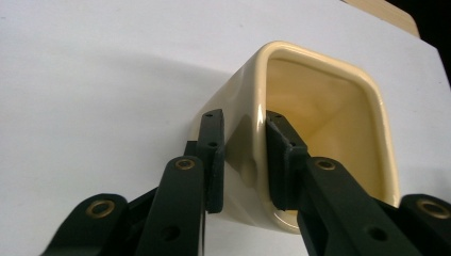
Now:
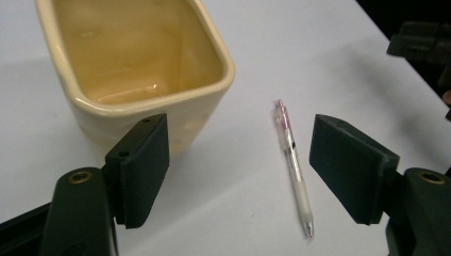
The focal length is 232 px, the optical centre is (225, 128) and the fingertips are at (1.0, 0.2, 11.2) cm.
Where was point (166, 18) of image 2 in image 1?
[327, 97]
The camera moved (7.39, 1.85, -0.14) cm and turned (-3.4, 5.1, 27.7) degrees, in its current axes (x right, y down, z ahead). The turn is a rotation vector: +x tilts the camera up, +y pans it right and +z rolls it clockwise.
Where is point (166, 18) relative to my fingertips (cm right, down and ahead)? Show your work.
In image 1: (327, 97)
Lens distortion: small
Without the rotation = (327, 97) rotated by (3.4, -5.1, -27.7) degrees = (277, 46)
Parallax in x = 277 − 166 = 111 px
Pixels from centre = 277 − 225 = 52 px
Depth = (focal length × move right − pixels from centre × move ahead) ÷ parallax = (232 × 7.39 − 52 × (-0.14)) ÷ 111 = (1714.48 − (-7.28)) ÷ 111 = 1721.76 ÷ 111 = 15.5 cm
Right of the camera = (x − centre x) × depth ÷ focal length = (166 − 225) × 15.5 ÷ 232 = -3.9 cm
Down from the camera = (y − centre y) × depth ÷ focal length = (18 − 128) × 15.5 ÷ 232 = -7.3 cm
From the fingertips = (right, down, depth) − fingertips = (-3.9, -7.3, 15.5) − (1.0, 0.2, 11.2) = (-4.9, -7.5, 4.3) cm
Between the fingers? no
